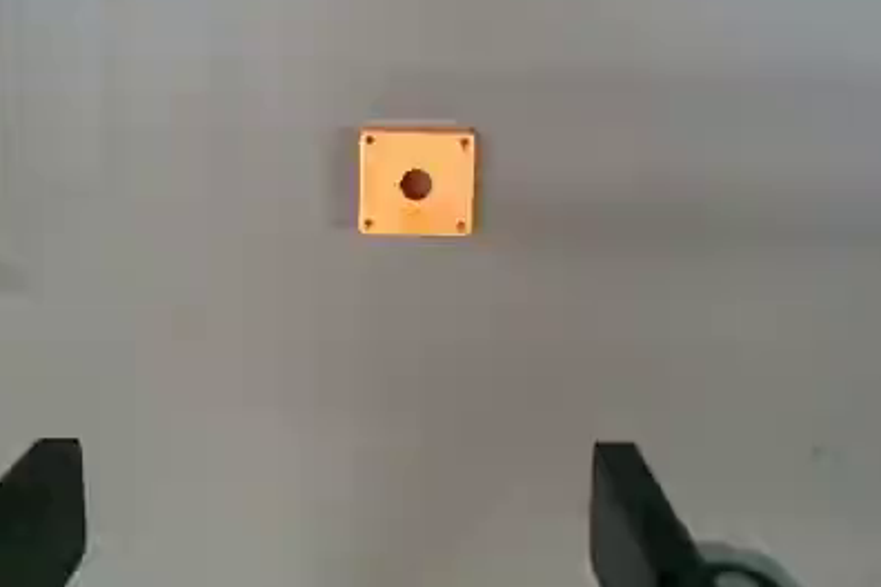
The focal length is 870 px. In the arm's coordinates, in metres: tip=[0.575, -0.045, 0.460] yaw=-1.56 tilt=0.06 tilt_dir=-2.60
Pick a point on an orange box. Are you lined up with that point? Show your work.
Orange box: pixel (417, 172)
Going straight down, the gripper lands at: (368, 137)
Offset right in the picture: about 0.033 m
Offset up in the picture: about -0.024 m
Picture right, in the arm's axes = (cos(yaw), sin(yaw)) = (cos(-1.56), sin(-1.56)) = (0.011, -1.000)
Picture up, in the arm's axes = (-sin(yaw), cos(yaw)) = (1.000, 0.011)
Move = offset right * picture right + offset up * picture up = 0.033 * (0.011, -1.000) + (-0.024) * (1.000, 0.011) = (-0.024, -0.033) m
Goal = tip + move = (0.575, -0.045) + (-0.024, -0.033) = (0.551, -0.078) m
Distance to move = sqrt((-0.024)^2 + (-0.033)^2) = 0.041 m
Lined up (within 0.02 m)? 0.041 >= 0.02, so no
